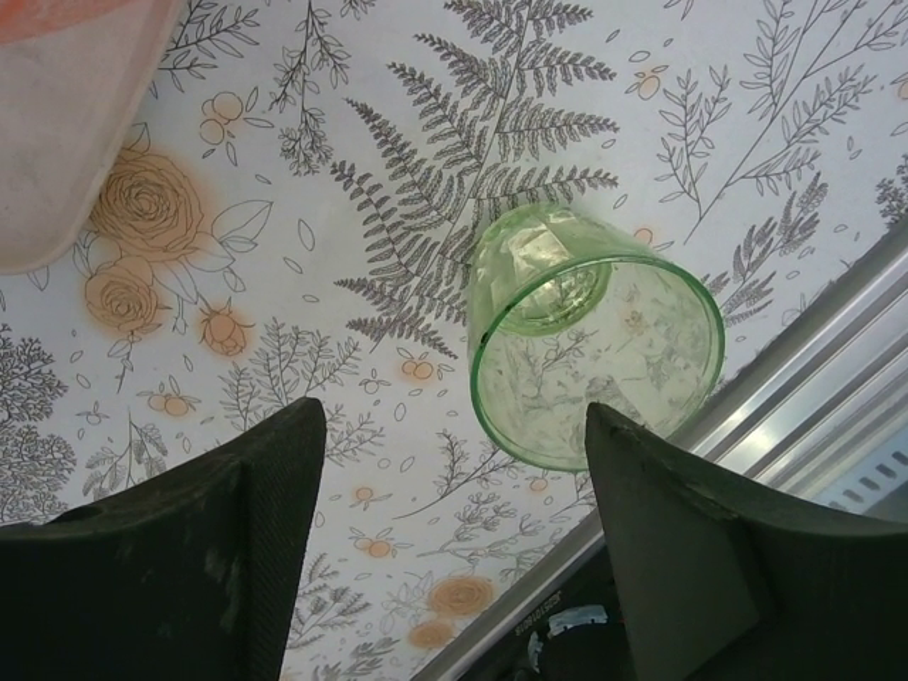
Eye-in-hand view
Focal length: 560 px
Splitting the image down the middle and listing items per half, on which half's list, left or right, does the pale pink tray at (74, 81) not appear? Right.
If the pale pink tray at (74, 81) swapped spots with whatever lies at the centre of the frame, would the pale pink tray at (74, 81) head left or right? Right.
